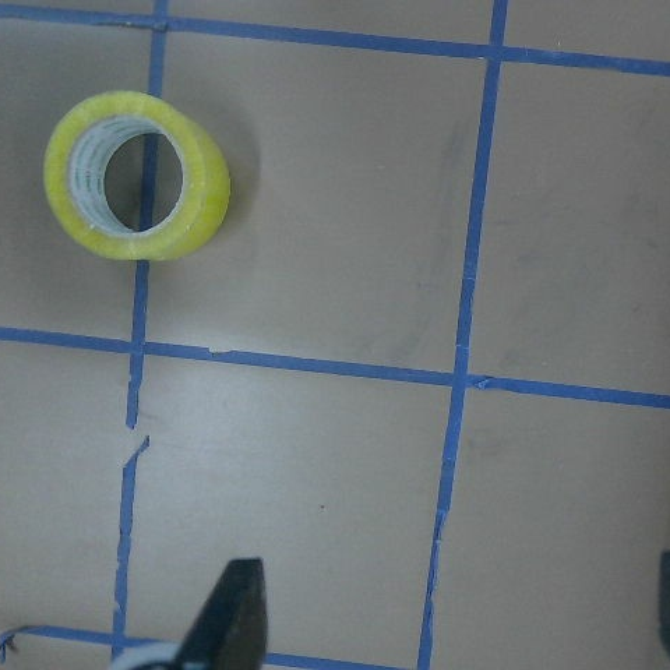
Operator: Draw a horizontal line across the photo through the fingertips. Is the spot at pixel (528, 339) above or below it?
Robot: Above.
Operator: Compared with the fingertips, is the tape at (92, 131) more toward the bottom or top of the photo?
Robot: Top.
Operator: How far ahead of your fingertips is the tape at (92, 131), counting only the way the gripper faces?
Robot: Approximately 286 millimeters.
